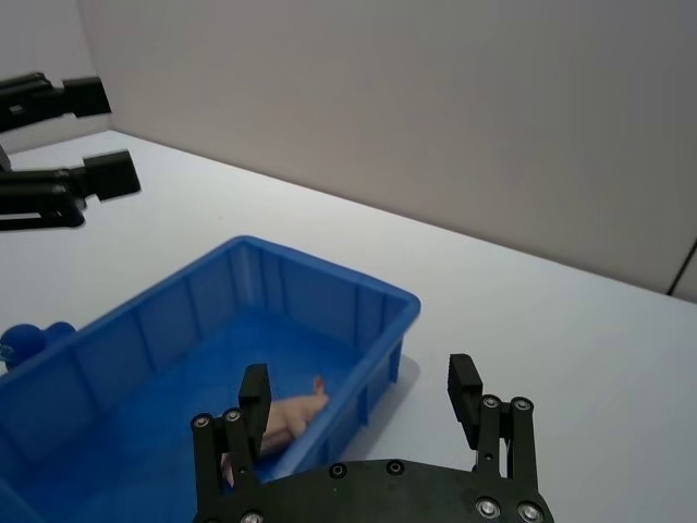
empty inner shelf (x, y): not found
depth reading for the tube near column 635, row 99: no tube in this image
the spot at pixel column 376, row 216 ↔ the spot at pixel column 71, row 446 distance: 15.8 inches
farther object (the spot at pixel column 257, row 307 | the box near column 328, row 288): the spot at pixel column 257, row 307
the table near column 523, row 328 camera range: 15.5 inches
